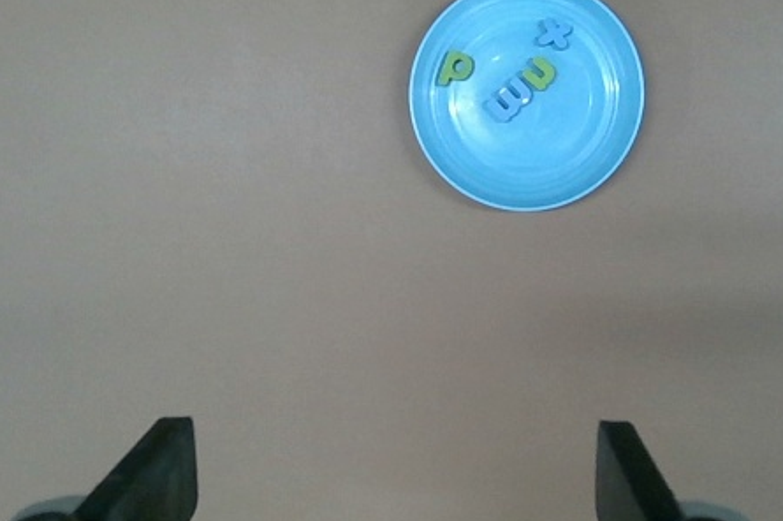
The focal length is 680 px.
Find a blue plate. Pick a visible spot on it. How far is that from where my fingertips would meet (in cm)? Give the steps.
Where the fingertips would meet: at (395, 459), depth ≈ 16.4 cm
Blue plate: at (574, 168), depth ≈ 60.2 cm
Ahead = object depth − fingertip depth = 60.2 − 16.4 = 43.8 cm
Right of the fingertips ≈ 13.0 cm
Down from the fingertips ≈ -9.1 cm
Total distance = √(ahead² + right² + down²) = √(43.8² + 13.0² + (-9.1)²) = 46.6 cm
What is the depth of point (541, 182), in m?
0.60
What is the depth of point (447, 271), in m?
0.62
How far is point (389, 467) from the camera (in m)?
0.64
